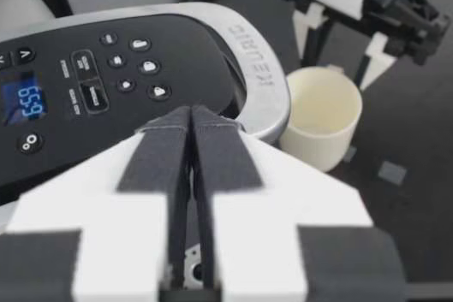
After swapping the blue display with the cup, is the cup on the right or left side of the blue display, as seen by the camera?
left
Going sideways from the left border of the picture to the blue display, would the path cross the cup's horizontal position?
no
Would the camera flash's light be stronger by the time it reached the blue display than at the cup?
yes
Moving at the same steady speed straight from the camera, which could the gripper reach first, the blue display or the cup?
the blue display
